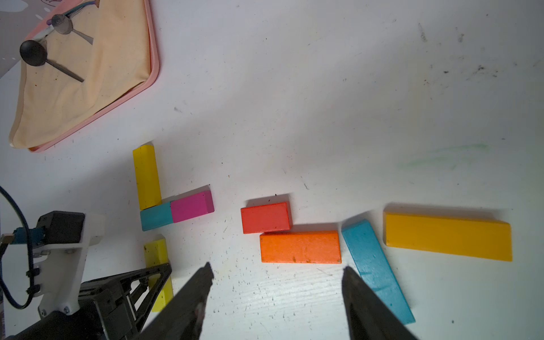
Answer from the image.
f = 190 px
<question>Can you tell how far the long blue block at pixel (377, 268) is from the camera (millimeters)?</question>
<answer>I'd say 188 millimeters.</answer>
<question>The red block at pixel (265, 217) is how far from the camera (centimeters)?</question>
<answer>Roughly 22.5 centimeters from the viewpoint.</answer>
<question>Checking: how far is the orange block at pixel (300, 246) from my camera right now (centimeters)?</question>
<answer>About 21.1 centimeters.</answer>
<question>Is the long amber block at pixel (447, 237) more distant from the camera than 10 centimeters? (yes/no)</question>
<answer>Yes.</answer>
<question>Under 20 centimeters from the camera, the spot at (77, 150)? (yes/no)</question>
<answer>No.</answer>
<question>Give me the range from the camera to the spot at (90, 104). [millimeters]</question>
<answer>It's about 349 millimeters away.</answer>
